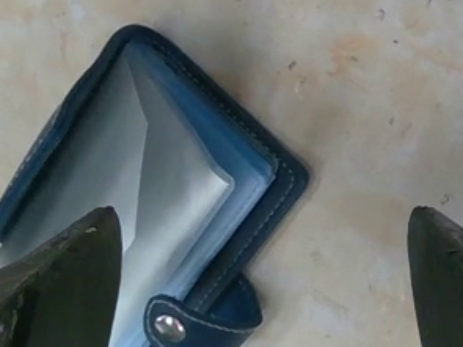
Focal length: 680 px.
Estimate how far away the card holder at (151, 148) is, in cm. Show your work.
Physical span ≈ 7.9 cm
Edge pixels: (31, 146), (246, 264)
Apparent span = √((246 − 31)² + (264 − 146)²) = 245 px
Distance from the camera = focal length × physical span ÷ apparent span = 680 × 7.9 ÷ 245 = 21.9 cm
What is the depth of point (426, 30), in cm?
19.0
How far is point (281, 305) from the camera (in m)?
0.218
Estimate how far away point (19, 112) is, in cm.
26.2
